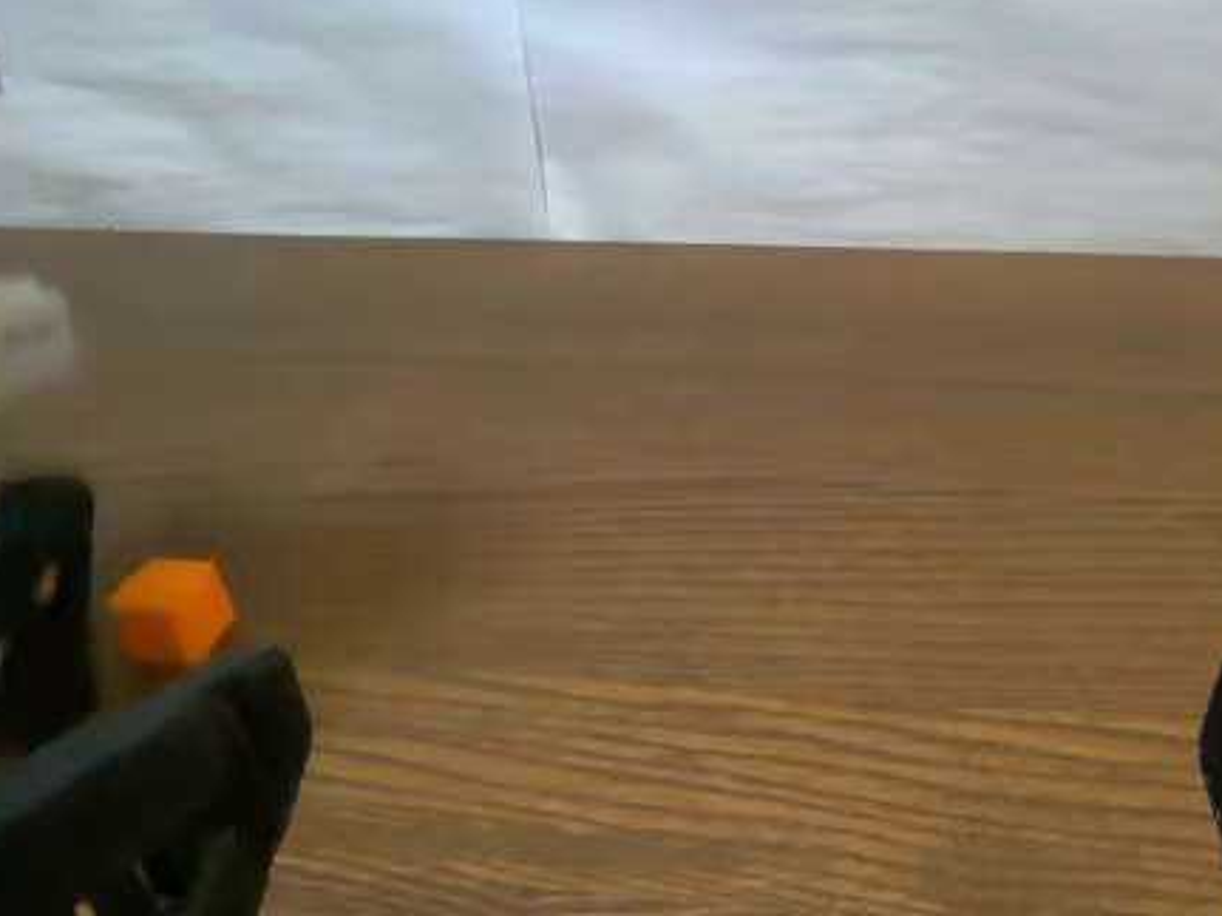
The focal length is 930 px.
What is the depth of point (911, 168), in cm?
60.4
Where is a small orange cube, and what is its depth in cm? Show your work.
Pixel: (171, 605)
Edge pixels: (171, 560), (171, 665)
Size in the image = 665 - 560 = 105 px
Actual size ≈ 3.7 cm
Depth = focal length * actual size / size in the image = 930 * 3.7 / 105 = 32.8 cm
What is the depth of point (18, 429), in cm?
46.9
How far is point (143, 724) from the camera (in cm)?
7.8
